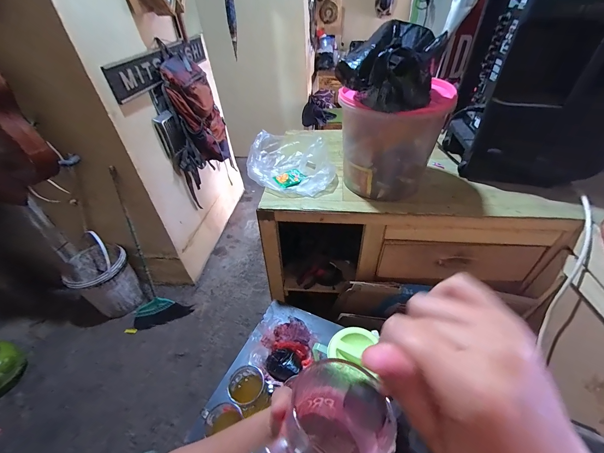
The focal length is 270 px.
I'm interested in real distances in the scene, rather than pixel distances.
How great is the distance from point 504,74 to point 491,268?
0.49 m

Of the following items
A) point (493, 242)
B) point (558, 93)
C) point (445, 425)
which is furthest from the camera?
point (493, 242)

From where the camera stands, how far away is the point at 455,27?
100.1 centimetres

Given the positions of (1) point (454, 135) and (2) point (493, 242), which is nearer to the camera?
(2) point (493, 242)

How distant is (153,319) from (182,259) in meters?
0.40

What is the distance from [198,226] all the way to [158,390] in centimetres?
102.5

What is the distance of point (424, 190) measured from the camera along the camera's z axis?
0.73 m

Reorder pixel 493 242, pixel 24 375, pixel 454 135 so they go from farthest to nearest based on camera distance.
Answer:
pixel 24 375
pixel 454 135
pixel 493 242

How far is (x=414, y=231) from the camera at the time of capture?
69.4cm

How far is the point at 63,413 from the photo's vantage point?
1.33m

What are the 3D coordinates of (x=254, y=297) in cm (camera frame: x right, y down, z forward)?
(-31.1, 46.3, 175.1)

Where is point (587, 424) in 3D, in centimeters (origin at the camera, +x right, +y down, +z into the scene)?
(65.8, 45.7, 62.0)

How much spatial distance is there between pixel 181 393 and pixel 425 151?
1.58m

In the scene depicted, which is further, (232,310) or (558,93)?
(232,310)

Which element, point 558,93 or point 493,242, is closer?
point 558,93

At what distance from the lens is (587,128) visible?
24.16 inches

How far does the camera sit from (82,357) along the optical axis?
149.9 cm

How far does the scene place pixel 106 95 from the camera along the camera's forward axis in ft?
3.83

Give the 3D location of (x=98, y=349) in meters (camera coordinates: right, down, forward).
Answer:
(-1.150, 0.695, 1.524)

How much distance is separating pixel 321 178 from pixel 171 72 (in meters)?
1.24

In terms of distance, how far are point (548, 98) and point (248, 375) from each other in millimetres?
890

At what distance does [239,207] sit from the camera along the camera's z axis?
97.75 inches

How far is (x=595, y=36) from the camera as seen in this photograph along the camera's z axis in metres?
0.50
